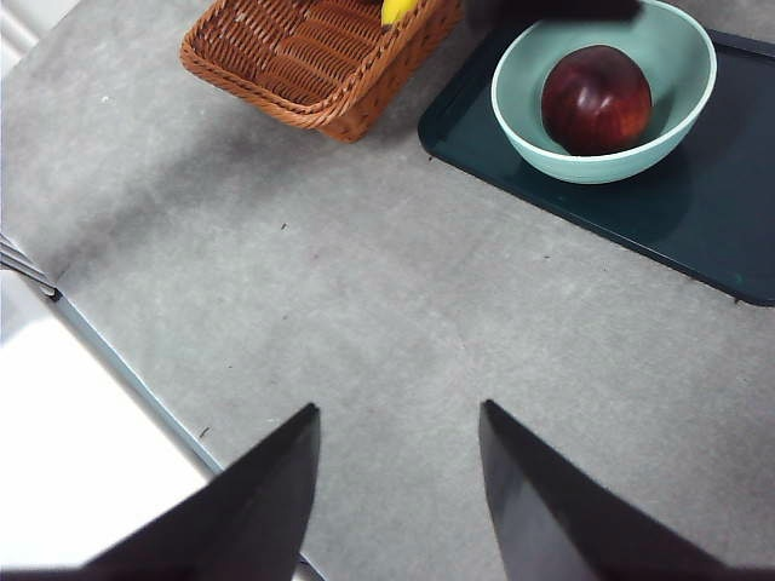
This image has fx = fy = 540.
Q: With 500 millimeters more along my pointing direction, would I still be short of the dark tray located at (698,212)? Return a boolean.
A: false
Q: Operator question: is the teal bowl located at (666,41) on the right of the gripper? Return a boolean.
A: true
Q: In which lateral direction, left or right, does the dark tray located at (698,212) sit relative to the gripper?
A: right
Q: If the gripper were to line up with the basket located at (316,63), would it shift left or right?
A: left
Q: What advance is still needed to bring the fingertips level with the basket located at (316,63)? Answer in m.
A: 0.401
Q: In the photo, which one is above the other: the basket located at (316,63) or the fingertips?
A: the basket located at (316,63)
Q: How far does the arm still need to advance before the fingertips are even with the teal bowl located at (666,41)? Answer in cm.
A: 24.0
